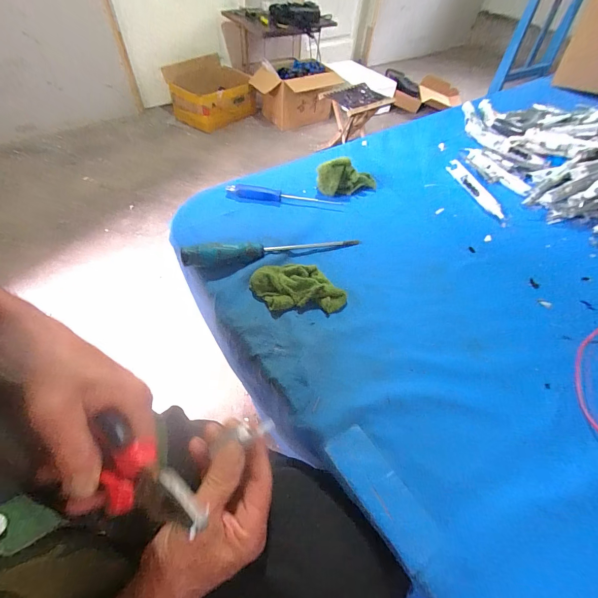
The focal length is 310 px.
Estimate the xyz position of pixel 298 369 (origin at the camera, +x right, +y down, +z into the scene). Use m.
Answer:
(-0.001, 0.077, 0.344)

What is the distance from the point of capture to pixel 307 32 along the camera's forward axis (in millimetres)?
2028

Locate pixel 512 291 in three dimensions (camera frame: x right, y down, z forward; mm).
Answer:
(298, -10, 437)

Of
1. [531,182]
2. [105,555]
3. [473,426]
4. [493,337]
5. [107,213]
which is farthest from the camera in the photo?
[107,213]

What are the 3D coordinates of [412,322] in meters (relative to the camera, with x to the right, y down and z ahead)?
(0.143, 0.030, 0.395)

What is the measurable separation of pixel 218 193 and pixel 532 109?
2.417 feet

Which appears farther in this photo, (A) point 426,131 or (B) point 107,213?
(B) point 107,213

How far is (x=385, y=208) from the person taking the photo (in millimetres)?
539

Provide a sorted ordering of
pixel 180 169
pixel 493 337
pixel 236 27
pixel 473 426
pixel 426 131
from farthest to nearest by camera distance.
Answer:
pixel 236 27, pixel 180 169, pixel 426 131, pixel 493 337, pixel 473 426

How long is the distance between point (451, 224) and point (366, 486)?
418mm

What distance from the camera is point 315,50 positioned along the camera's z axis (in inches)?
88.00

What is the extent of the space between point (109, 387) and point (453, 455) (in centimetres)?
30.9

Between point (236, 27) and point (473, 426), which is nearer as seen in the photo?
point (473, 426)

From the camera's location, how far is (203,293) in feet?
1.40

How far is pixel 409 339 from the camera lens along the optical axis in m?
0.38

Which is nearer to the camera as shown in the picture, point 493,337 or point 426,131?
point 493,337

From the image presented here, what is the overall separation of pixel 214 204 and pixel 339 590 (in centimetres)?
50.3

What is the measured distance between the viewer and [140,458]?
0.704 ft

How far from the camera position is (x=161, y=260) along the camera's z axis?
140.8 cm

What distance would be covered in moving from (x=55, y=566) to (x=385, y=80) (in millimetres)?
2738

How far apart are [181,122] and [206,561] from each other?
2282 millimetres

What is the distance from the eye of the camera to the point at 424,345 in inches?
14.77

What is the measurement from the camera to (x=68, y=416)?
0.22 m
